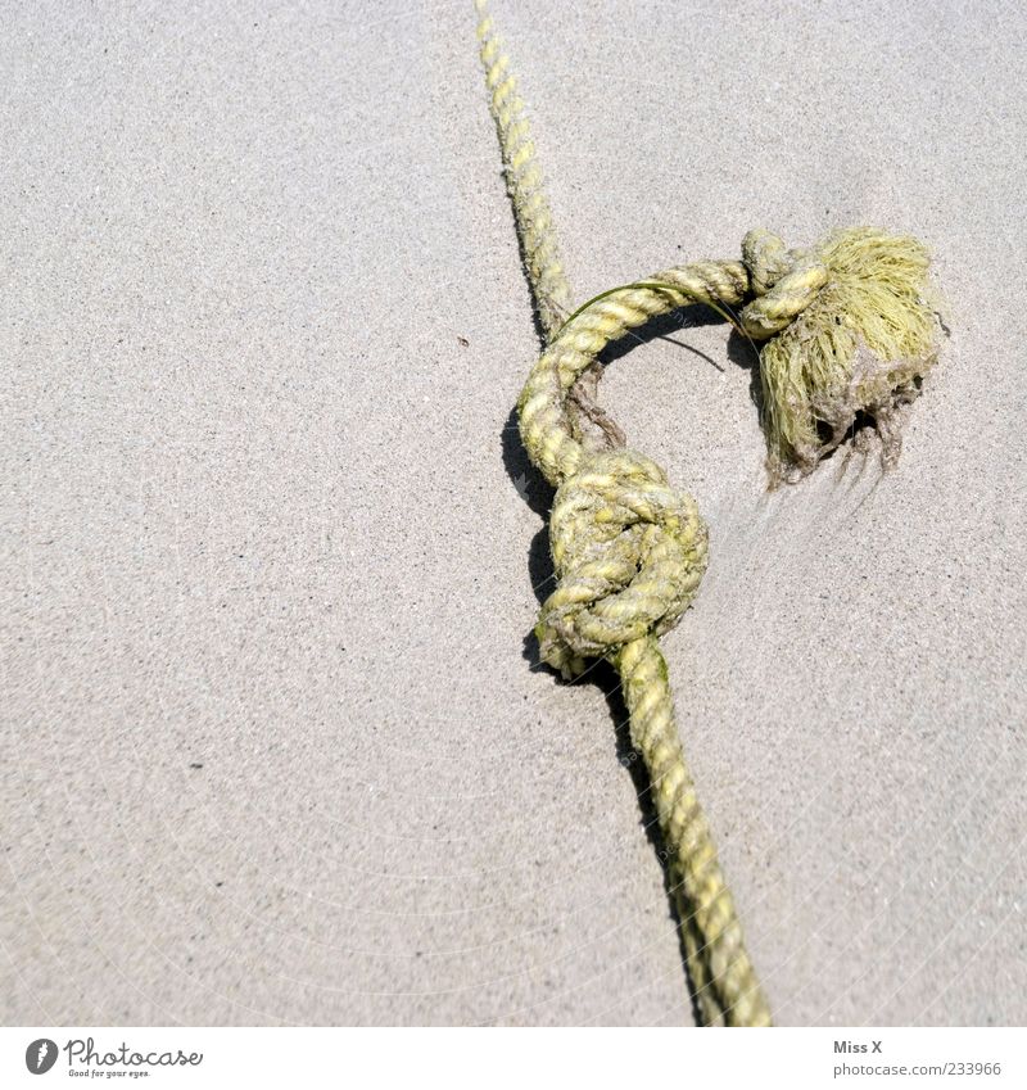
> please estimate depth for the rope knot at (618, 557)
0.720m
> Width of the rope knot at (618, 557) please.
0.073m
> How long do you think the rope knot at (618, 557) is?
0.110m
